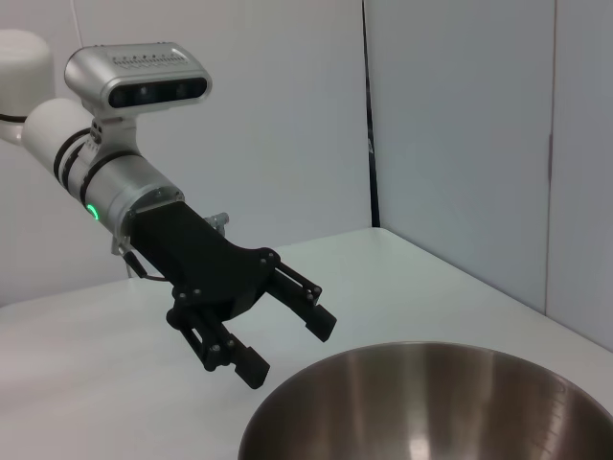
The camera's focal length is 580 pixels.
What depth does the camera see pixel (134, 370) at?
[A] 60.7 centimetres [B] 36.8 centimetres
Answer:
A
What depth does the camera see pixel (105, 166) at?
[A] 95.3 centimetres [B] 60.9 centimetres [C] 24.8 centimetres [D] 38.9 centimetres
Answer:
D
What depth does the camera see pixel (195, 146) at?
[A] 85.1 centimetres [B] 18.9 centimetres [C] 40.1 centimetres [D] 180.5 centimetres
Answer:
A
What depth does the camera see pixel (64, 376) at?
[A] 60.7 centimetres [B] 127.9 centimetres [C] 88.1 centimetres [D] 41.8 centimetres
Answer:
A
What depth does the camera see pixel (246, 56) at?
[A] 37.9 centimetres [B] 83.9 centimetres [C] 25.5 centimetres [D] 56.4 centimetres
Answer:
B
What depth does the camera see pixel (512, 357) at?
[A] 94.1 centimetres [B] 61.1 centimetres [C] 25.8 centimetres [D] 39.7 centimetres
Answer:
D
